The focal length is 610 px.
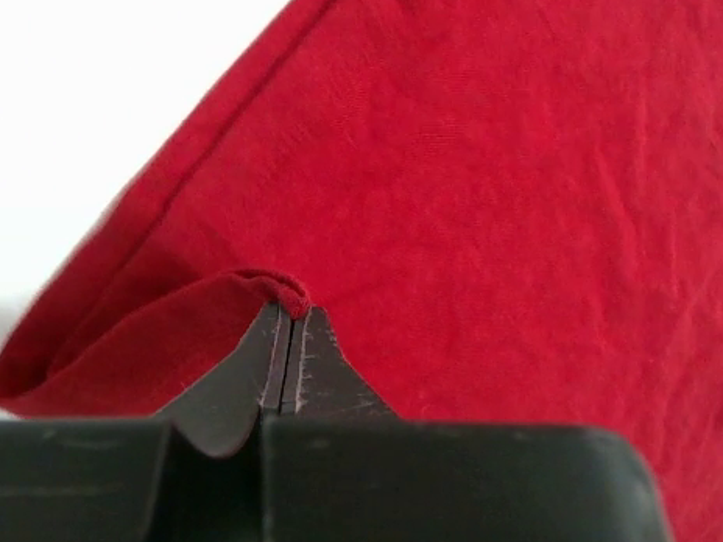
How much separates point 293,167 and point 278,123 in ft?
0.05

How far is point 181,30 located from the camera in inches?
6.47

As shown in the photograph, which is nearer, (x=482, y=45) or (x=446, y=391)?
(x=482, y=45)

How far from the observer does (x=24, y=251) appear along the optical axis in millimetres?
158

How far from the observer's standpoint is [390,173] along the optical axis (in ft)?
0.72

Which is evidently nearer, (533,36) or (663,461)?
(533,36)

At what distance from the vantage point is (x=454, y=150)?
0.23m

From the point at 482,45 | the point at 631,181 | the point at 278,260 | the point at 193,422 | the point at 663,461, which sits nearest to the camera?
the point at 193,422

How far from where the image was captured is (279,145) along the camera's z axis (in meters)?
0.19

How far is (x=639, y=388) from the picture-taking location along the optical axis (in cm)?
36.0

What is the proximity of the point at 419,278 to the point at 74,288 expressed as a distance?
0.13m

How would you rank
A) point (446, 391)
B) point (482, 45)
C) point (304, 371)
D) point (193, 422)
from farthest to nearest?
point (446, 391) > point (482, 45) > point (304, 371) > point (193, 422)

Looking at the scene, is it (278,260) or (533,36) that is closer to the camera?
(278,260)

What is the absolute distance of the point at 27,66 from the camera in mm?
146

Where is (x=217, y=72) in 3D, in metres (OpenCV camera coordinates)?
(-0.042, -0.058, 0.174)

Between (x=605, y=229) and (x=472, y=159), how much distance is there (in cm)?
9.8

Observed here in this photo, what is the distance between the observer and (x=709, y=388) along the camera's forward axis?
412 mm

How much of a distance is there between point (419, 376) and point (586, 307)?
0.343 feet

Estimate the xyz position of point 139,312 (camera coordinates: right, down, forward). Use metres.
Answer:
(-0.063, 0.012, 0.170)

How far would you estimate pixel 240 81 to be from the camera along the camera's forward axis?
0.584ft

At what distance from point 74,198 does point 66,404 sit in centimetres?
5.8

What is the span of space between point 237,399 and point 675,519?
17.64 inches

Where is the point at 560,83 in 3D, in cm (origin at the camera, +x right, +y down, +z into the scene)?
(8.2, -7.7, 25.4)
